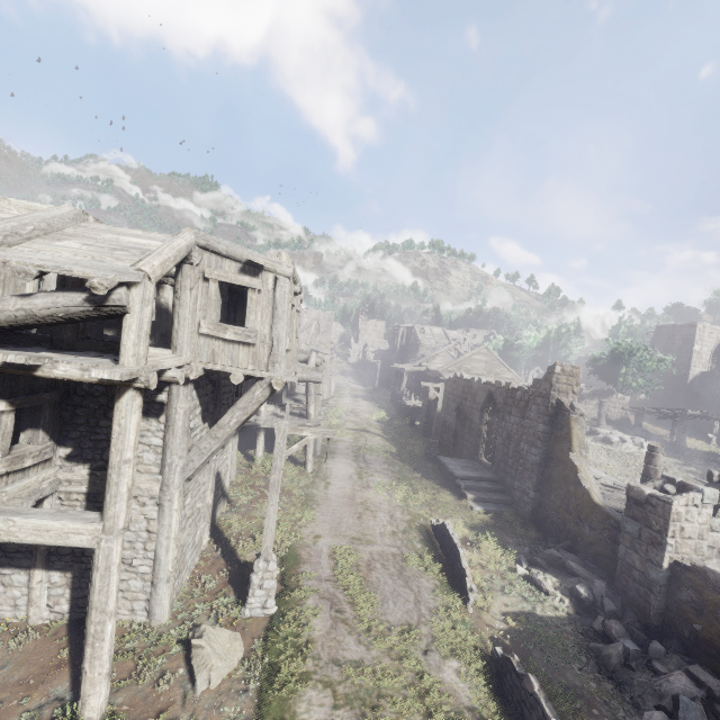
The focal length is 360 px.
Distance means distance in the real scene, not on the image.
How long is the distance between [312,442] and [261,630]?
9494 millimetres

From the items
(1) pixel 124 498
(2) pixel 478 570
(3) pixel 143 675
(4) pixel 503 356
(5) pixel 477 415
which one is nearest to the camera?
(1) pixel 124 498

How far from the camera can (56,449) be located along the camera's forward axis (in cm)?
812

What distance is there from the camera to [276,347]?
8695 millimetres

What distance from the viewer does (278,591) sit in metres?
9.87

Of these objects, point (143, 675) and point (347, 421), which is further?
point (347, 421)

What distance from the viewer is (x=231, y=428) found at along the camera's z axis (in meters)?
8.66

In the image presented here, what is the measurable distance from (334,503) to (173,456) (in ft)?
25.7

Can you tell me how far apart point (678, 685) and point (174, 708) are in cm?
1061

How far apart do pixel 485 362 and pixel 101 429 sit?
106 feet

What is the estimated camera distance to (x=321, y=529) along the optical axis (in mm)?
12617

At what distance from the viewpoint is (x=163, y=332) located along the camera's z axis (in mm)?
12773

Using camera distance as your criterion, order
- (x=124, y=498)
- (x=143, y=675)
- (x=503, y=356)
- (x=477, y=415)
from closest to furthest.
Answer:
(x=124, y=498), (x=143, y=675), (x=477, y=415), (x=503, y=356)

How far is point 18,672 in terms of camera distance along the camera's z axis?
23.6ft

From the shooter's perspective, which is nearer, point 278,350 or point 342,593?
point 278,350

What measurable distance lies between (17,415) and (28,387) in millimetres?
1607

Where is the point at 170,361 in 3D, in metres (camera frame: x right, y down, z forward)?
(-3.84, 0.03, 7.29)

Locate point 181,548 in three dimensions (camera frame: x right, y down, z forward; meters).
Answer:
(-4.55, 4.80, 9.18)

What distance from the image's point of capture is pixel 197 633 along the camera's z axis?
795 cm

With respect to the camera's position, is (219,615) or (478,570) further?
(478,570)

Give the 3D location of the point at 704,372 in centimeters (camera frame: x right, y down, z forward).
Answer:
(3230, 121, 3372)

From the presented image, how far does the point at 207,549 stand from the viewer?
36.4ft

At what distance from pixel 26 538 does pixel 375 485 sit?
41.7 ft
